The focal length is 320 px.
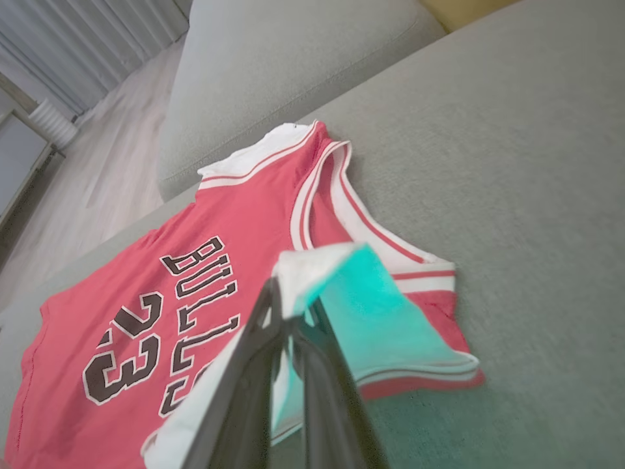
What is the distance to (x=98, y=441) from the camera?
219mm

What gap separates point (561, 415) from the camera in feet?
0.46

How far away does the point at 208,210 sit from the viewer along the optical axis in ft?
1.10

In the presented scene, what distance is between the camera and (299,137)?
0.33 metres

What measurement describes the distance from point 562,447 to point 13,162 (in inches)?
122.00

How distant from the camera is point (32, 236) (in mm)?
1878

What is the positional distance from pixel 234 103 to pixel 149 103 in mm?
2107

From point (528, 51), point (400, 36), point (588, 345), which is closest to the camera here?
point (588, 345)

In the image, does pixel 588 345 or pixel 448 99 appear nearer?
pixel 588 345

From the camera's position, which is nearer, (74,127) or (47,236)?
(47,236)

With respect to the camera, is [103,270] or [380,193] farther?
[103,270]

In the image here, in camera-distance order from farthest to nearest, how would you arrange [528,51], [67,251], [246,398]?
1. [67,251]
2. [528,51]
3. [246,398]

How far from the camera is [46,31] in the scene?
2.86 metres

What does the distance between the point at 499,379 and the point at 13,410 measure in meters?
0.43

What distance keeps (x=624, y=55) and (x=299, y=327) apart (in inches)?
12.53

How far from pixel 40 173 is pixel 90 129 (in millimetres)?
584

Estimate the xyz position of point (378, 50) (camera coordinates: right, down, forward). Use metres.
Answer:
(0.096, -0.268, 0.498)

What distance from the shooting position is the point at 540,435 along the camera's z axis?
0.14m

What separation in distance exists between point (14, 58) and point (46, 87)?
0.34 m

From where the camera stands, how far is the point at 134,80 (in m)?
3.01

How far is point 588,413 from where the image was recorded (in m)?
0.14

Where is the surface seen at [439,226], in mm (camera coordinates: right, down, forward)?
(82, -5, 216)

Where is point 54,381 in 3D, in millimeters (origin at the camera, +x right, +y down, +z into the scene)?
(-255, 145, 282)
